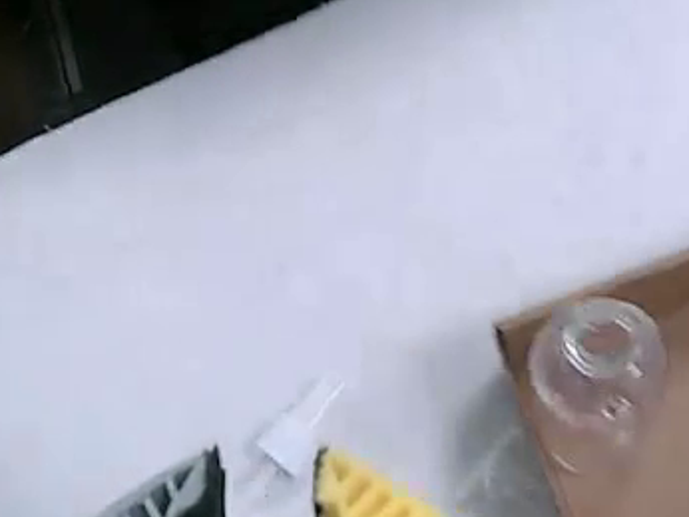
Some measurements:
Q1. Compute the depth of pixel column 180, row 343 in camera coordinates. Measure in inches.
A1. Estimated at 16.1 inches.

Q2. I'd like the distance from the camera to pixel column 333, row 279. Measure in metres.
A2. 0.408 metres.

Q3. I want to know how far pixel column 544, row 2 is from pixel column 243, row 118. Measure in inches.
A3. That's roughly 6.2 inches.

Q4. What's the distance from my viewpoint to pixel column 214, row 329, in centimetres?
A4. 40.9 centimetres, roughly.

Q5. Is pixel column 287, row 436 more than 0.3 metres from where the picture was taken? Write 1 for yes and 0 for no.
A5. 1

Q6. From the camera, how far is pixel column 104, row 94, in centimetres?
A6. It's roughly 135.6 centimetres from the lens.

